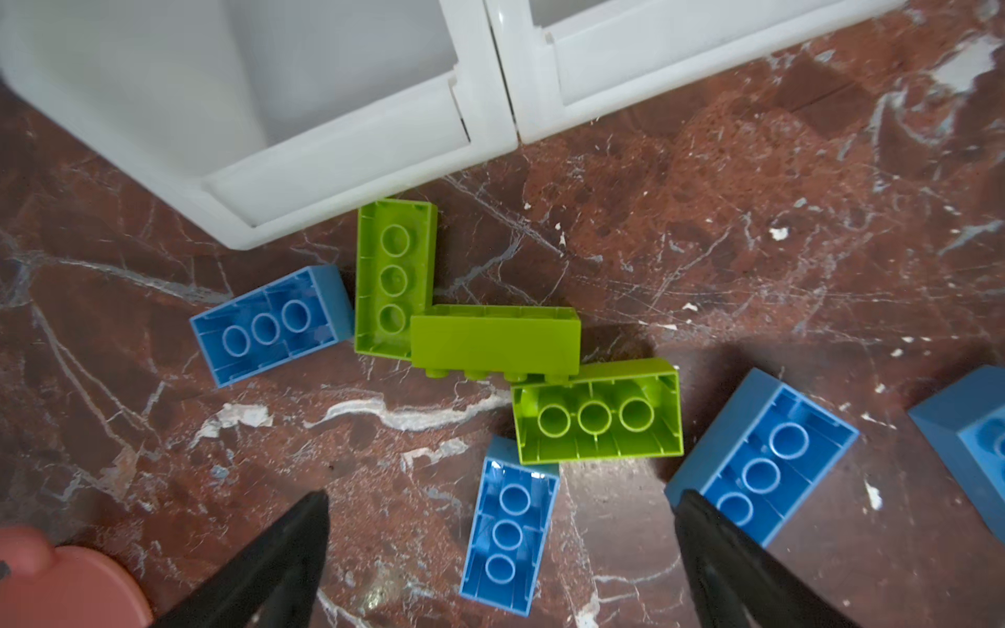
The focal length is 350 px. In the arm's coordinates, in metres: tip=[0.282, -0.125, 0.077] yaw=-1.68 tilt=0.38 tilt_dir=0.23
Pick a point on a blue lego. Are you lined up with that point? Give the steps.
Blue lego: at (511, 525)
Spot straight below the gripper: (513, 431)
Error right in the image ≈ -0.001 m
Error up in the image ≈ -0.041 m
Image right, in the arm's axes = (cos(yaw), sin(yaw)) = (cos(-1.68), sin(-1.68)) = (-0.109, -0.994)
Image up, in the arm's axes = (-sin(yaw), cos(yaw)) = (0.994, -0.109)
Move = error right × image right + error up × image up = -0.001 × (-0.109, -0.994) + (-0.041) × (0.994, -0.109) = (-0.041, 0.005) m
Target = tip + move = (0.282, -0.125) + (-0.041, 0.005) = (0.241, -0.120) m
Distance to move = √((-0.041)² + 0.005²) = 0.041 m
Lined up (within 0.02 m)? 0.041 ≥ 0.02, so no
